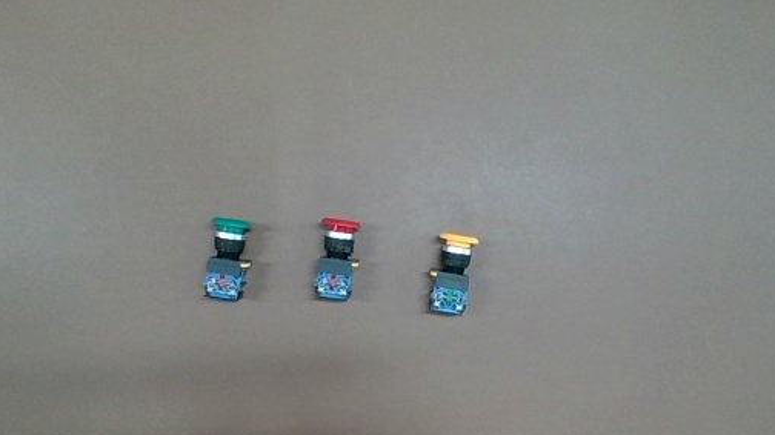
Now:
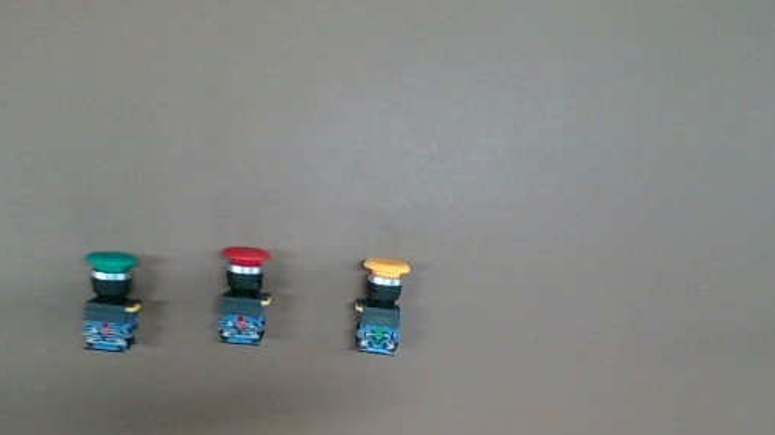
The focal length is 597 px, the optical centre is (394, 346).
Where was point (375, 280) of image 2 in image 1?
[449, 249]
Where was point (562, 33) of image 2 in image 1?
[615, 48]
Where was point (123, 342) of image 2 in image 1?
[235, 293]
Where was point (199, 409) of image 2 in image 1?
[291, 358]
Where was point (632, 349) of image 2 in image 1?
[675, 326]
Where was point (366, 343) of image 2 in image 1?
[439, 304]
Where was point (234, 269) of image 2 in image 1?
[331, 234]
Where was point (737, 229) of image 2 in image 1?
[773, 221]
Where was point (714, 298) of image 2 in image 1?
[752, 283]
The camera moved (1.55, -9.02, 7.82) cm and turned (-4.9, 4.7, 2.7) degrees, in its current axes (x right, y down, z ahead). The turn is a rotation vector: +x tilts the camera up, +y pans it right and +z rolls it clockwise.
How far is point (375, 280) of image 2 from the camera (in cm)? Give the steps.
Match in image 1: (449, 249)
Lens distortion: small
Without the rotation = (449, 249) rotated by (4.9, -4.7, -2.7) degrees = (395, 195)
Parallax in y = 195 - 280 = -85 px
Pixels from centre = 195 - 346 = -151 px
Depth = (focal length × move down - pixels from centre × move ahead) / parallax = (597 × (-9.02) - (-151) × 7.82) / (-85) = (-5384.94 - (-1180.82)) / (-85) = -4204.12 / (-85) = 49.5 cm
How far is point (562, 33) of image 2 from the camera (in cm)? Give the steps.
Match in image 1: (615, 48)
Lens distortion: small
Without the rotation = (615, 48) rotated by (4.9, -4.7, -2.7) degrees = (554, -19)
Parallax in y = -19 - 33 = -52 px
Pixels from centre = -19 - 346 = -365 px
Depth = (focal length × move down - pixels from centre × move ahead) / parallax = (597 × (-9.02) - (-365) × 7.82) / (-52) = (-5384.94 - (-2854.3)) / (-52) = -2530.64 / (-52) = 48.7 cm
